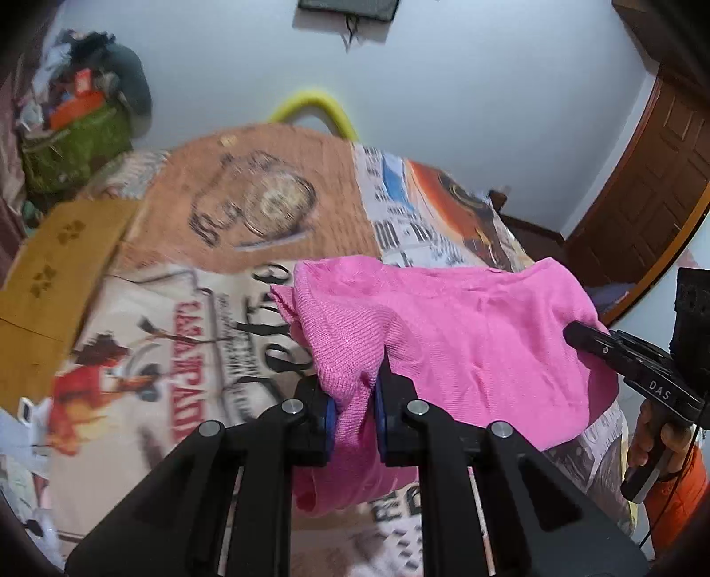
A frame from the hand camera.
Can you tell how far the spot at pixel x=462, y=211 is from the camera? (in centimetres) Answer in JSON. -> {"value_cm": 55.2}
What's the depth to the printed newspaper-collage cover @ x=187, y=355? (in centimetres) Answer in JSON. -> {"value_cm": 25.2}
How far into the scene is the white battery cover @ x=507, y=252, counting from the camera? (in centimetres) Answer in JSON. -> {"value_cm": null}
